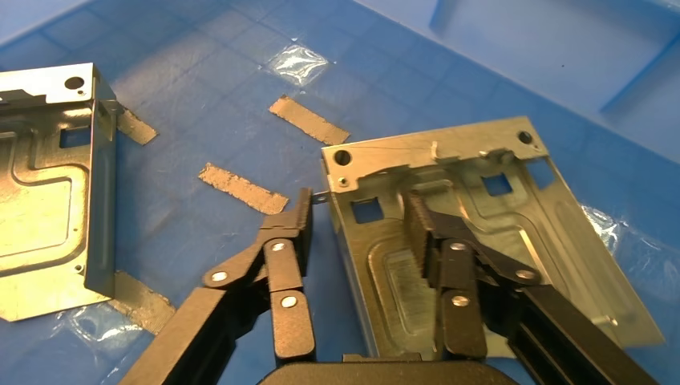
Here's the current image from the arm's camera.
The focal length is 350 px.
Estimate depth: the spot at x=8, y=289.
Roughly 177 mm

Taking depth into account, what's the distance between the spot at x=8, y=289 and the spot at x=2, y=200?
Roughly 55 mm

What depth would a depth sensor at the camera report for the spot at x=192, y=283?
Roughly 191 mm

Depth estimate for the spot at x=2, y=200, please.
Roughly 199 mm

